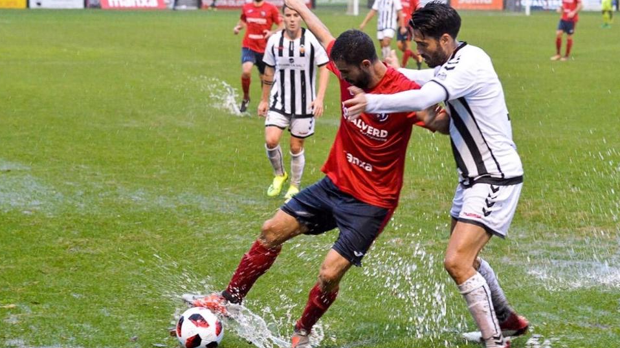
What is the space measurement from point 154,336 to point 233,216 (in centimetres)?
366

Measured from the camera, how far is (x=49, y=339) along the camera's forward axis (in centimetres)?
651

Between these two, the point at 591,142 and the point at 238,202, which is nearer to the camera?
the point at 238,202

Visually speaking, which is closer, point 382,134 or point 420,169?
point 382,134

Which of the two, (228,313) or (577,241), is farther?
(577,241)

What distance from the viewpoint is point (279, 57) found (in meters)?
11.8

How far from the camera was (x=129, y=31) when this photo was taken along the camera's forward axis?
35353 millimetres

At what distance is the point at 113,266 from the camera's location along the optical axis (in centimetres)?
831

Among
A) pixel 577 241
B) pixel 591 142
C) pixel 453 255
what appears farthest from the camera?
pixel 591 142

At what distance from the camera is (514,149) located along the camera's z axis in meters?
6.21

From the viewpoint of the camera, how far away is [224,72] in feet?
77.6

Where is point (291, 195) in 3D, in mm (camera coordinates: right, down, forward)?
(-208, 237, 11359)

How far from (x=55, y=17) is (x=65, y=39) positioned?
35.1 feet

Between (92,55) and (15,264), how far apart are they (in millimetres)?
19394

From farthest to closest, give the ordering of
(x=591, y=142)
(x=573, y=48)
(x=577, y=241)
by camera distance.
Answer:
(x=573, y=48) → (x=591, y=142) → (x=577, y=241)

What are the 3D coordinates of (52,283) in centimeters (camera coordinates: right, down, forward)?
(-199, 84, 774)

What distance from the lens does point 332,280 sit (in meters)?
6.23

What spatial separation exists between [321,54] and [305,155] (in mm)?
2472

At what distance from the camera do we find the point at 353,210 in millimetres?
6285

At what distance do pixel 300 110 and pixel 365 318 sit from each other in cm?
476

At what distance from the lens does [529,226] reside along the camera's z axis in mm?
10034

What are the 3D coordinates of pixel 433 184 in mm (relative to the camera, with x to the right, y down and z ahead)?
(1481, 128, 12175)

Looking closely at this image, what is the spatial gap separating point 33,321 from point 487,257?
3945mm
